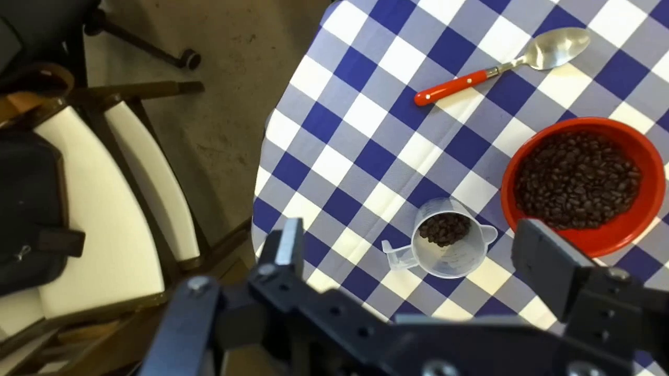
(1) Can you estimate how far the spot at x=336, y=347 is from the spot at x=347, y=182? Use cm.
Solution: ~45.3 cm
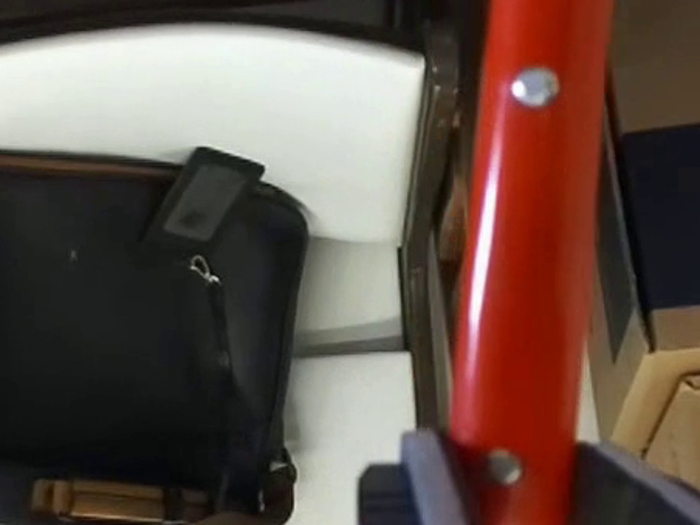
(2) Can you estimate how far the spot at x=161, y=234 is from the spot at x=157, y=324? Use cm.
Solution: ~8.9 cm
